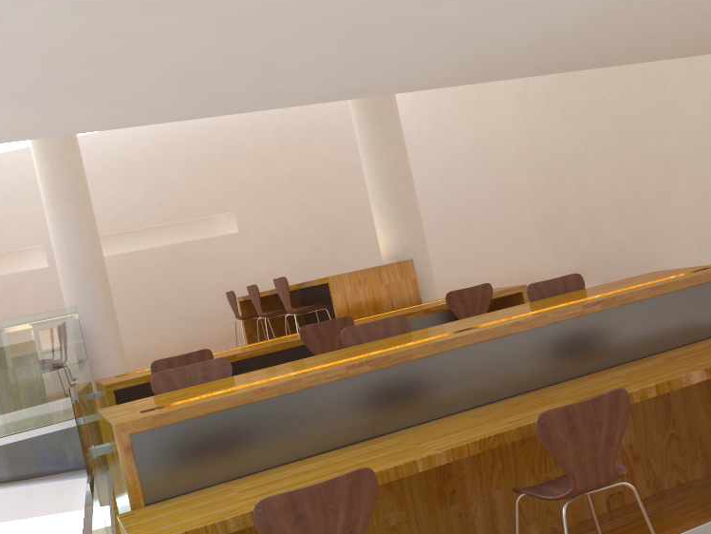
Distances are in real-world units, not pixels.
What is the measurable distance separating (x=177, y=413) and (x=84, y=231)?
5099 millimetres

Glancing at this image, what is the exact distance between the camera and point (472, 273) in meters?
9.72

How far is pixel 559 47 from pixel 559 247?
691 centimetres

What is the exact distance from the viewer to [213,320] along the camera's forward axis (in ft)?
32.9

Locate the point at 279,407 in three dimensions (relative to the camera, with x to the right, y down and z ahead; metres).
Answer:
(-0.29, 0.54, 3.25)

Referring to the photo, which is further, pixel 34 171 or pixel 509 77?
pixel 34 171

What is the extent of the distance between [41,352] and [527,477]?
373 centimetres

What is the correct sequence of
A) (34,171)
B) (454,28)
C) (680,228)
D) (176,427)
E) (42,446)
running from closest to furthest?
1. (454,28)
2. (176,427)
3. (42,446)
4. (680,228)
5. (34,171)

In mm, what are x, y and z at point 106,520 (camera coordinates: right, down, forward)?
(-931, 948, 3149)

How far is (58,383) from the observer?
5.89 meters

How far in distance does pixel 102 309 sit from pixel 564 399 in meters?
5.46

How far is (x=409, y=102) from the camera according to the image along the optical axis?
33.9ft

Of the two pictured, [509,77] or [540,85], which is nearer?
[509,77]

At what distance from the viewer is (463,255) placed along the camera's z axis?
9.82m

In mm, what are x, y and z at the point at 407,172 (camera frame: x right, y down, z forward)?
(469, -846, 7559)

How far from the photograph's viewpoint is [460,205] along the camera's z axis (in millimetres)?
9665

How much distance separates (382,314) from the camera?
21.9 ft

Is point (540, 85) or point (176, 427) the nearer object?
point (176, 427)

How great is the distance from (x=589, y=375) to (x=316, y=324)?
222cm

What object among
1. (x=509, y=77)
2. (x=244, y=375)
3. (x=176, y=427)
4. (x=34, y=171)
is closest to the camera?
(x=509, y=77)

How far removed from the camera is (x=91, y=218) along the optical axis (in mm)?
7880

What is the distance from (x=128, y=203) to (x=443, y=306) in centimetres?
497

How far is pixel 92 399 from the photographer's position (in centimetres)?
481
